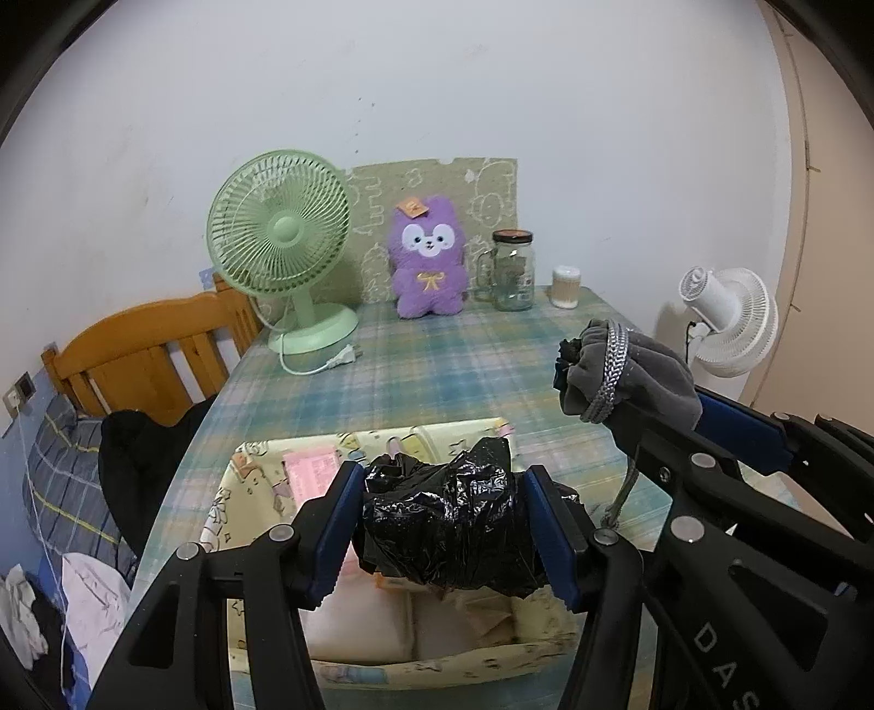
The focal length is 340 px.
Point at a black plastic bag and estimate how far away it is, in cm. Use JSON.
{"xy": [450, 526], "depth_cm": 10.0}
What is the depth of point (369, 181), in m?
0.54
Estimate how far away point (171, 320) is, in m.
0.58
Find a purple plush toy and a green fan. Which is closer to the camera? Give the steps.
Purple plush toy: pixel (426, 247), depth ≈ 54.2 cm
Green fan: pixel (277, 225), depth ≈ 36.7 cm
Comparison: 36.7 < 54.2
Answer: green fan
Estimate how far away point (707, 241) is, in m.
0.65
